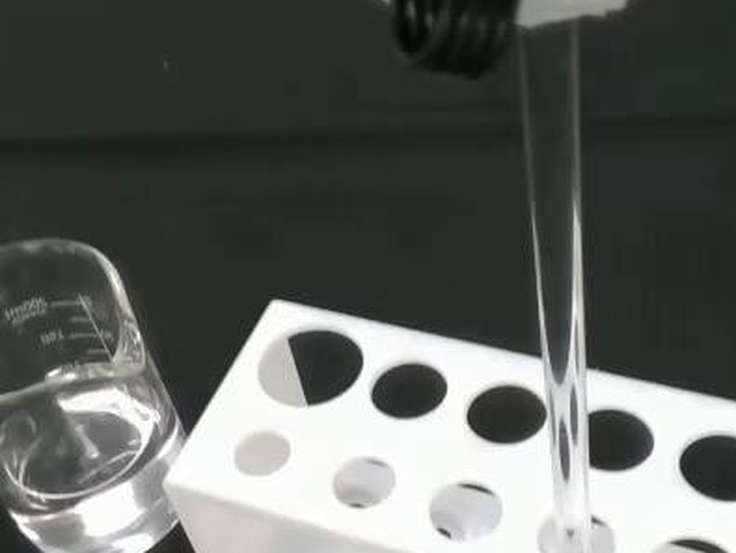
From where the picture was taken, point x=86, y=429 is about 34.8 centimetres away.
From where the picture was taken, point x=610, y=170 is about 50.4 centimetres away.
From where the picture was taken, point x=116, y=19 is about 63.9 centimetres away.
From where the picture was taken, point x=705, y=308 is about 44.3 centimetres away.
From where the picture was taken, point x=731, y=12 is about 57.1 centimetres away.
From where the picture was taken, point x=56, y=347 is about 40.1 centimetres away.
